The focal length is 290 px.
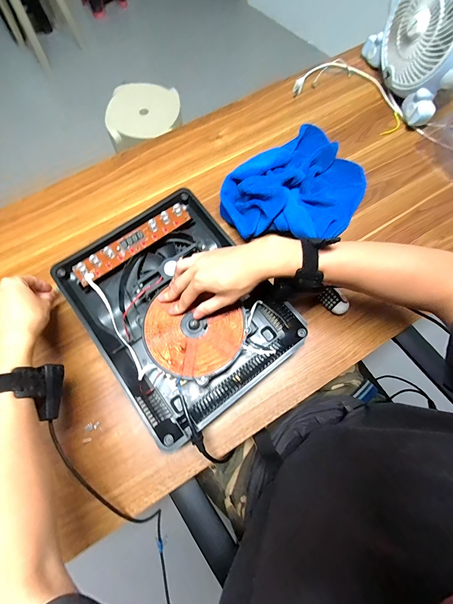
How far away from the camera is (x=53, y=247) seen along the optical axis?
0.55 meters

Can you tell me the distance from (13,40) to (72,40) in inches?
13.18

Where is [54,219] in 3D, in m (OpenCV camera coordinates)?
(-0.331, -0.159, 0.566)

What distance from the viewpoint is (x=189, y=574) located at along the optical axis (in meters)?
0.56

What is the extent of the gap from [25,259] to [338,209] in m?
0.60

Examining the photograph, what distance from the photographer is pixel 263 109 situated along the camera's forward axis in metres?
0.66

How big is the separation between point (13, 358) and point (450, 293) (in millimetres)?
507

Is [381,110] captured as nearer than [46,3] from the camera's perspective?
Yes

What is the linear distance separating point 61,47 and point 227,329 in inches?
94.20

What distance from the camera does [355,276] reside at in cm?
36.6

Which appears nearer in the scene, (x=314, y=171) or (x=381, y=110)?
(x=314, y=171)

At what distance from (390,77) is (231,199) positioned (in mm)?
500

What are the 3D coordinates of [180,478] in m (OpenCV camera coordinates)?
(-0.068, 0.260, 0.433)

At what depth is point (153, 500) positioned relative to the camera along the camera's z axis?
42.6cm

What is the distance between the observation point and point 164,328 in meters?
0.45

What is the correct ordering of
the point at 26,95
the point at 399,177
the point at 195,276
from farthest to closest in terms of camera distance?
the point at 26,95, the point at 399,177, the point at 195,276

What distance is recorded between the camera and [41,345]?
478 millimetres

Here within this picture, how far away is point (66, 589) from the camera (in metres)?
0.26

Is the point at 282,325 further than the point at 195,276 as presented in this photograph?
Yes

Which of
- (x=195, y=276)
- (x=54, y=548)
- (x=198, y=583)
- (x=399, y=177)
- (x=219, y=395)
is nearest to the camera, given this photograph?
(x=54, y=548)

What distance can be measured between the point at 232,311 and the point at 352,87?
2.227ft

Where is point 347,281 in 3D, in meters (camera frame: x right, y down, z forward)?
(0.153, -0.026, 0.372)

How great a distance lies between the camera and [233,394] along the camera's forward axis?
1.513 ft
